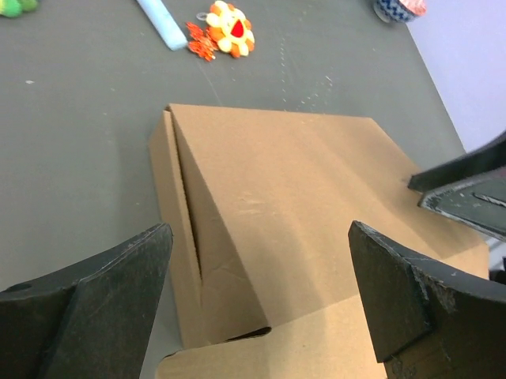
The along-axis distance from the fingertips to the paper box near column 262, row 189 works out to 2.2 in.
